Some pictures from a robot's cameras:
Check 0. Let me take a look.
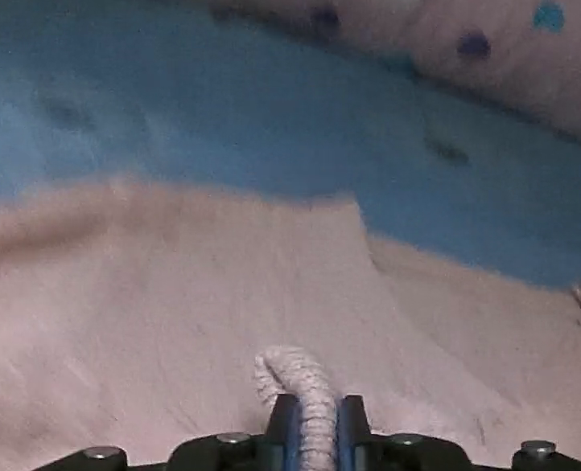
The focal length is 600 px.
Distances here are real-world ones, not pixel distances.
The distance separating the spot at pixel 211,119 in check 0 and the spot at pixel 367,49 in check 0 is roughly 35.8 cm.
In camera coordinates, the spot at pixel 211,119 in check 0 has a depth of 45.0 cm.
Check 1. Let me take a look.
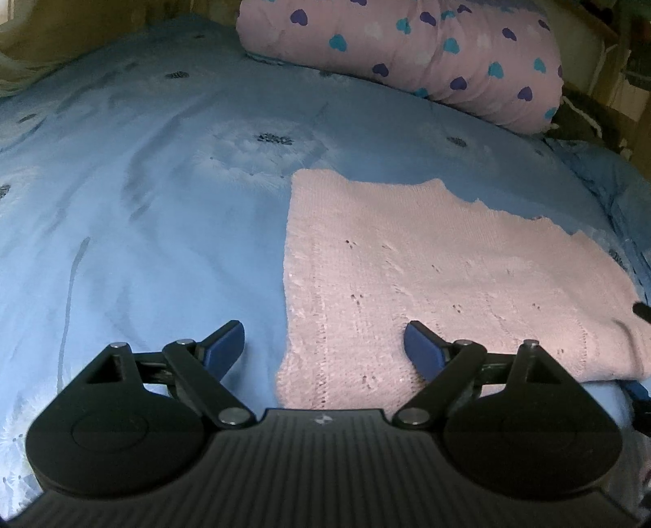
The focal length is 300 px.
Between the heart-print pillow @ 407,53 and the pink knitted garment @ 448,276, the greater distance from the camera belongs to the heart-print pillow.
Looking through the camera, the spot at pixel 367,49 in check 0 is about 73.6 cm away.
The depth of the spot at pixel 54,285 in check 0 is 23.1 cm.
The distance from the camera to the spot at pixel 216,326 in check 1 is 17.7 cm.
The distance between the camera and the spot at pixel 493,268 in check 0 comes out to 36.5 cm.
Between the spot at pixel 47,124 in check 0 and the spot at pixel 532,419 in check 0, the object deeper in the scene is the spot at pixel 47,124 in check 0.
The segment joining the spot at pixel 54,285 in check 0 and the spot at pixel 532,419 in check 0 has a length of 21.1 cm.
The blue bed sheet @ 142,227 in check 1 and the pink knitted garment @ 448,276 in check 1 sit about 24.5 cm from each other.
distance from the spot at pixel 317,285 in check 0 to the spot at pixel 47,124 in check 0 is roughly 21.0 cm
